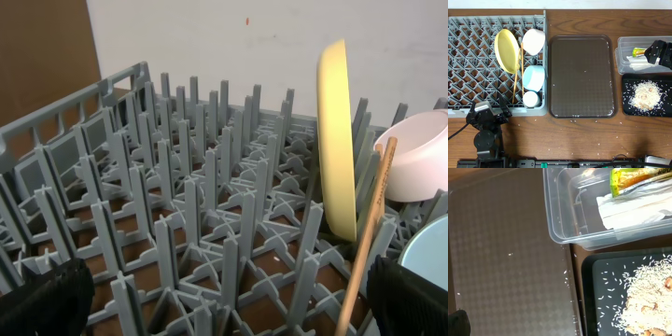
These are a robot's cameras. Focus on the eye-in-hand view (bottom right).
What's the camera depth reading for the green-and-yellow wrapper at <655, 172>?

312 millimetres

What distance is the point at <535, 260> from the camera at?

407 millimetres

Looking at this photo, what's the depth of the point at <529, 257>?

412 millimetres

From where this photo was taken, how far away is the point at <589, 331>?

356 millimetres

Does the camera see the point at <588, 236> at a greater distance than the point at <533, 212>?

no

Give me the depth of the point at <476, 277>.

455 millimetres

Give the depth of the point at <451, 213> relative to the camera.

485 millimetres

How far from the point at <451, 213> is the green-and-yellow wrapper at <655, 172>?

431 millimetres

